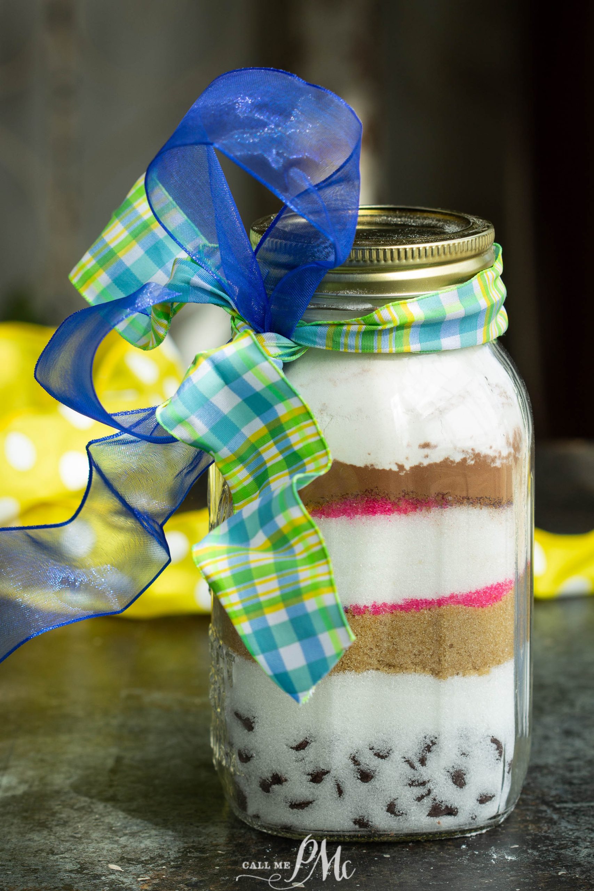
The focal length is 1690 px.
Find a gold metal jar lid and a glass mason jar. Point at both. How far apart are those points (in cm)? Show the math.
Gold metal jar lid: pixel (398, 253), depth: about 46.7 cm
Glass mason jar: pixel (402, 573), depth: about 48.0 cm
Gap in the image plane: about 8.9 cm
Depth gap = 48.0 - 46.7 = 1.3 cm
Total distance = sqrt(gap in the image plane^2 + depth gap^2) = sqrt(8.9^2 + 1.3^2) = 9.0 cm
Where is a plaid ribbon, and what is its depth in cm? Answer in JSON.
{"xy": [270, 432], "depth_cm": 46.0}
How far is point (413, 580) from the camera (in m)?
0.481
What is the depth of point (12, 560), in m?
0.517
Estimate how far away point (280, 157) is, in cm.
45.6
